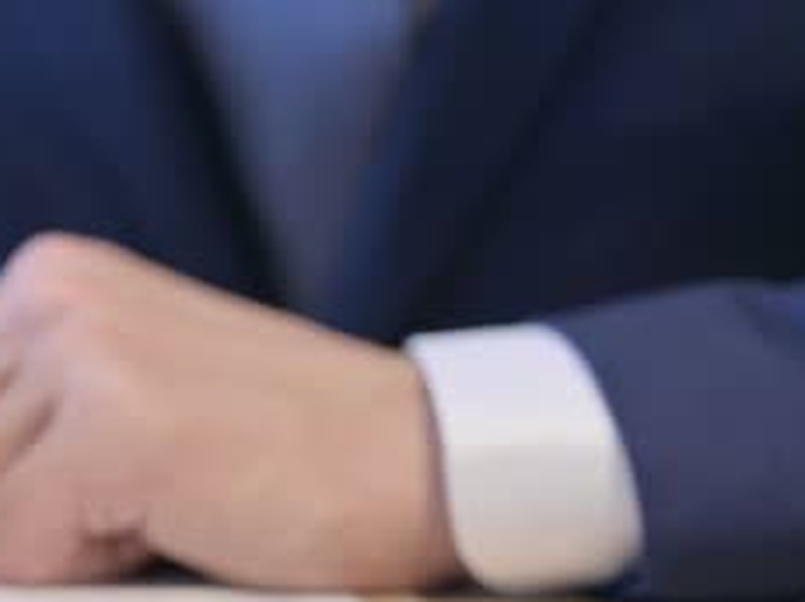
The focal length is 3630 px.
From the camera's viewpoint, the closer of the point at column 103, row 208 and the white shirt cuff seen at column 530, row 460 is the white shirt cuff seen at column 530, row 460.
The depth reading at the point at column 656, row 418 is 28 in.
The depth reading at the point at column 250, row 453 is 29 in.
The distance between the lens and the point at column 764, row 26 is 34 in.
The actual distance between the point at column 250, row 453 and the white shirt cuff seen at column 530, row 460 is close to 2 in.
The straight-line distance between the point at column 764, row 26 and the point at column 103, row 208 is 7 in.
